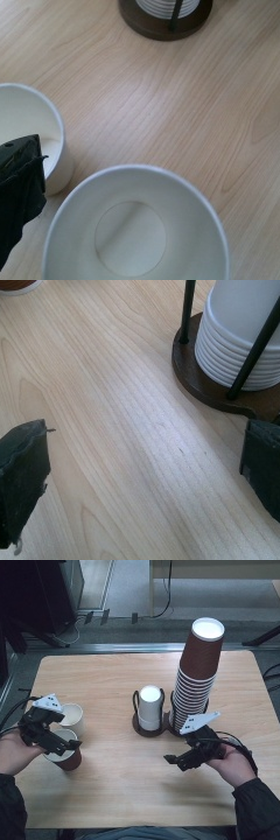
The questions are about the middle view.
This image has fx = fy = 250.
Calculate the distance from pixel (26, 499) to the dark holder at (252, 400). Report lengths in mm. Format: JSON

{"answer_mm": 168}

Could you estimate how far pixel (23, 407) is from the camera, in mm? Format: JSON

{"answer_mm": 206}

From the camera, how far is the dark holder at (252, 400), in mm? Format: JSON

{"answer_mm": 191}

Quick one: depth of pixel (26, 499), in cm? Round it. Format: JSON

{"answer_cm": 8}

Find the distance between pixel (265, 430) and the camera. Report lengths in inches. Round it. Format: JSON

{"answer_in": 3}

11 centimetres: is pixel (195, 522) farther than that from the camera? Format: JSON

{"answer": true}

